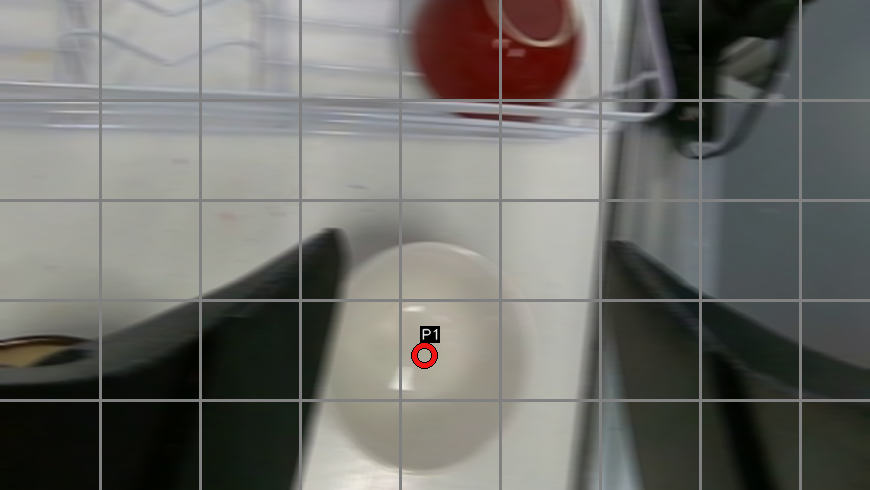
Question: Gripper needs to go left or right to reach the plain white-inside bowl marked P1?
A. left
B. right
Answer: A. left

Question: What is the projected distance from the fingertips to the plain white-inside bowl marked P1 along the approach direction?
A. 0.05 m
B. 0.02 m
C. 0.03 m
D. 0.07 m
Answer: D. 0.07 m

